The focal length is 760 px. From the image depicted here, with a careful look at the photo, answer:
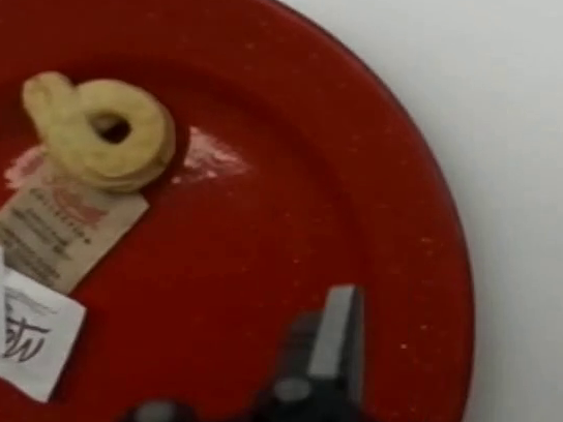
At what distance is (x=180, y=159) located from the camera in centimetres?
30.7

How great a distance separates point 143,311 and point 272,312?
52 millimetres

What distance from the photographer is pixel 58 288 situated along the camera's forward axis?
1.043 ft

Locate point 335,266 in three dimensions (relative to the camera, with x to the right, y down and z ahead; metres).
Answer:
(0.021, 0.021, 0.290)

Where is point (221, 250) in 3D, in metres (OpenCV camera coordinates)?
(-0.022, 0.016, 0.303)

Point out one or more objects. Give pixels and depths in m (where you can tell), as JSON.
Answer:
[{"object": "ring-shaped snack", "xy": [124, 140]}, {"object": "brown packet", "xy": [62, 234], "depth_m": 0.316}]

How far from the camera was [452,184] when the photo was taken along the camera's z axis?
28.6 centimetres

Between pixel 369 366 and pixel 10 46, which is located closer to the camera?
pixel 369 366

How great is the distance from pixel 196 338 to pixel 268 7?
0.422 feet

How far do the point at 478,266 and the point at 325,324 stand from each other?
6.21 inches

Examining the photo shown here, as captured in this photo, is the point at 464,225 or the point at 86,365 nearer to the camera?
the point at 464,225

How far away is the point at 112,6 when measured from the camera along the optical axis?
29.6 cm

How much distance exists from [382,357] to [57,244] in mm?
134

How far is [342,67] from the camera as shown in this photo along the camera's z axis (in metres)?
0.273

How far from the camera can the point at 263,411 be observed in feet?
0.376

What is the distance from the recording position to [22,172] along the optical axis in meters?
0.321

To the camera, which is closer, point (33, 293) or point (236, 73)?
point (236, 73)

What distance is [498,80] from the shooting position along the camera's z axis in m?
0.282
